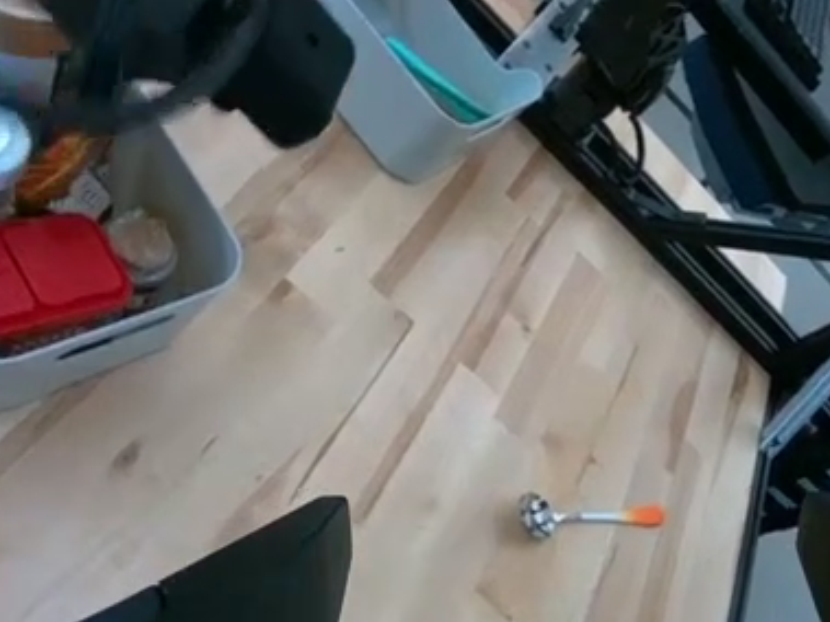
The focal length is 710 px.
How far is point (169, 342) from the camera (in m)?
0.391
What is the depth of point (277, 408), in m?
0.428
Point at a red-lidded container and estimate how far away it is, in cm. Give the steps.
Location: (29, 279)
Edges: (20, 222), (39, 345)
Size in the image = √((39 − 20)² + (345 − 222)²) = 124 px
Actual size ≈ 5.2 cm
Depth = focal length × actual size ÷ size in the image = 710 × 5.2 ÷ 124 = 29.8 cm
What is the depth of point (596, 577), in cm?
53.3
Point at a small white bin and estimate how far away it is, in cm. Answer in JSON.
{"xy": [412, 136], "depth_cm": 51.3}
